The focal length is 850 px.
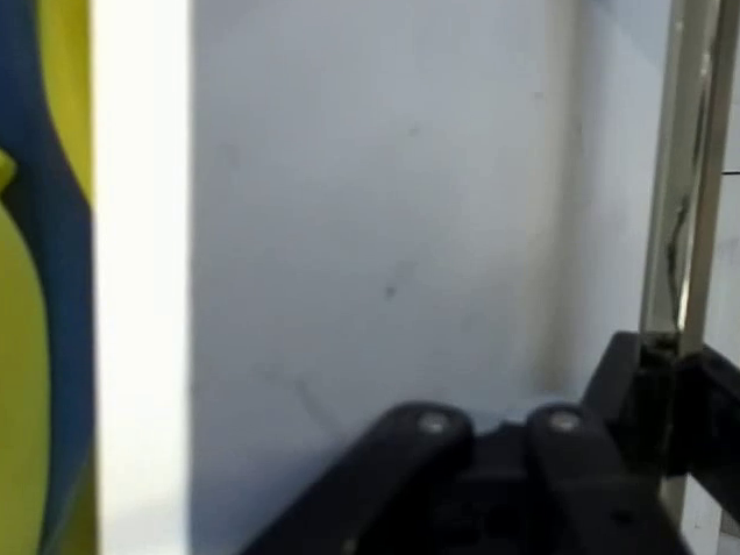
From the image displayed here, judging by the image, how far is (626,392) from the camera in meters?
0.137

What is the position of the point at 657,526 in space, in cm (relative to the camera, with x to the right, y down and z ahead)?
(3.2, 2.8, 9.2)

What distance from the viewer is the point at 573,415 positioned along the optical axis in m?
0.124

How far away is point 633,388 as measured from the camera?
0.455 ft

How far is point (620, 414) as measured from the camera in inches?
5.15

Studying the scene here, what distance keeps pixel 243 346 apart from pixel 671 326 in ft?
0.245

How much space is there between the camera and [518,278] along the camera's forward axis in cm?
17.3

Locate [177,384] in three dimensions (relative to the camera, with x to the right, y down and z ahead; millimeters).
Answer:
(-26, 15, 123)

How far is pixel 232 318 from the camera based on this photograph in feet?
0.417

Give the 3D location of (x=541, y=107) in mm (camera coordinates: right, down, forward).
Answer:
(35, -35, 174)

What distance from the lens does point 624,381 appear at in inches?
5.55

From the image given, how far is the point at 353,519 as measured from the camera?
104 millimetres

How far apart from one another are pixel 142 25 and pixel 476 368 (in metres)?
0.086

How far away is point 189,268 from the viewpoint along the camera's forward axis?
0.402 ft
